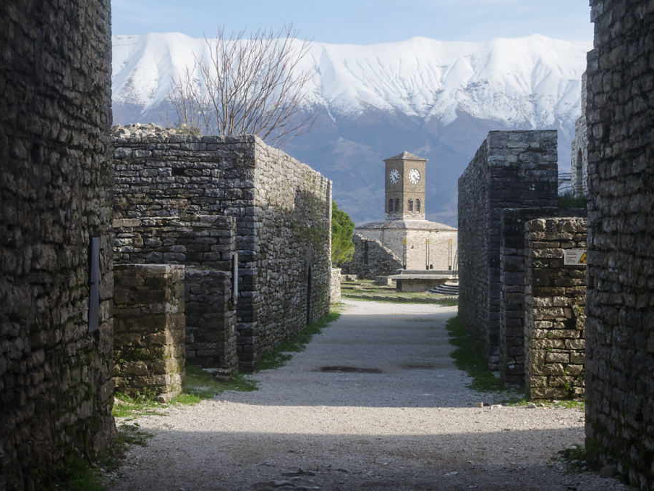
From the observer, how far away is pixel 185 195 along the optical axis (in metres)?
12.7

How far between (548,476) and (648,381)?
4.13 feet

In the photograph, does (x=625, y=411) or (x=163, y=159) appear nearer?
(x=625, y=411)

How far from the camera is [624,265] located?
551 cm

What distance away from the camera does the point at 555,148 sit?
44.4 feet

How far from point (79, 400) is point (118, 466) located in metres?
0.62

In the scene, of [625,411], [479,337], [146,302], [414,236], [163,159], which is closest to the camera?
[625,411]

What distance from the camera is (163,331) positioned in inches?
337

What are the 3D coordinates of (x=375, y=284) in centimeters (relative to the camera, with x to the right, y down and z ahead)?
(275, 225, 4362)

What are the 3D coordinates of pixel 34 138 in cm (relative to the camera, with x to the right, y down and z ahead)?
(-181, -66, 472)

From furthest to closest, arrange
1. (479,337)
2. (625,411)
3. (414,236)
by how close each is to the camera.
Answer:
1. (414,236)
2. (479,337)
3. (625,411)

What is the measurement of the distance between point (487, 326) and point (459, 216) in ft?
25.7

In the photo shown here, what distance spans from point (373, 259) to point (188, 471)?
148 feet

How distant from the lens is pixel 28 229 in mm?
4617

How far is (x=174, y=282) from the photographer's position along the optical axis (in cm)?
889

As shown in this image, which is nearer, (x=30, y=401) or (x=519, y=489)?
(x=30, y=401)

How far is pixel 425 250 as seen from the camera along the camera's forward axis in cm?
7990

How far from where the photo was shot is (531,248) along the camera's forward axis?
30.4ft

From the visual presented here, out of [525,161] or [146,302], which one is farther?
[525,161]

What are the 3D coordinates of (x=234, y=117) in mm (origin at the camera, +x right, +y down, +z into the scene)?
(-3371, -4665, 27863)

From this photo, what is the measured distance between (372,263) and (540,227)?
4123 cm

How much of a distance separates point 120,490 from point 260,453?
1.67 meters

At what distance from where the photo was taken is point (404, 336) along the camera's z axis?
1864cm
